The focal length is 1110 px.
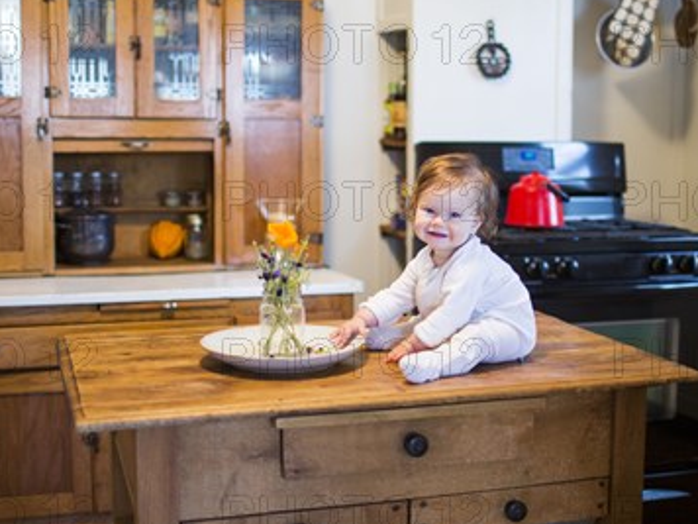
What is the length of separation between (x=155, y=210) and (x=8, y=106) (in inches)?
24.6

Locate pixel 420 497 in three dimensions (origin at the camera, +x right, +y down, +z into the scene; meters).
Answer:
(0.13, 0.44, 2.06)

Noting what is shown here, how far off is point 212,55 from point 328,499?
2027 mm

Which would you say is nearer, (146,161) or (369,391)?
(369,391)

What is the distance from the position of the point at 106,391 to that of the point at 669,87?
127 inches

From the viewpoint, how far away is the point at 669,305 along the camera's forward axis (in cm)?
358

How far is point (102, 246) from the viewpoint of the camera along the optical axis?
3.77 metres

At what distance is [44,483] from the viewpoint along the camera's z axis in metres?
3.41

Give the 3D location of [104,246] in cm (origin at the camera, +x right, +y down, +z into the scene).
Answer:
(-81, -5, 378)

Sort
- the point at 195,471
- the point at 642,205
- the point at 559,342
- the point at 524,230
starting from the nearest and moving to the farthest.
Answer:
the point at 195,471
the point at 559,342
the point at 524,230
the point at 642,205

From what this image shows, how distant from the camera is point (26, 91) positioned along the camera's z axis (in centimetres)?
352

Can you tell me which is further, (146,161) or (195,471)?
(146,161)

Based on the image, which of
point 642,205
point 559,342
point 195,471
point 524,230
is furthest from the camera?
point 642,205

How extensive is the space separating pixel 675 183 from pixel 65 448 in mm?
2647

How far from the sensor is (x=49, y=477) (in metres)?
3.41

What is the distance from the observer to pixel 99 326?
3357mm

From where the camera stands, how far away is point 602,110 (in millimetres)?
4425

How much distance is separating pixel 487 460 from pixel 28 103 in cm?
210

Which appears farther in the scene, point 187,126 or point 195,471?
point 187,126

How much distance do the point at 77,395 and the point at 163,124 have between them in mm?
1832

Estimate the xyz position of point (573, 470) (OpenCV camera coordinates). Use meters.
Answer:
(0.44, 0.41, 2.17)

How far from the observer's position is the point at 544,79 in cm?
395

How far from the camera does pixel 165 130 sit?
3663 millimetres
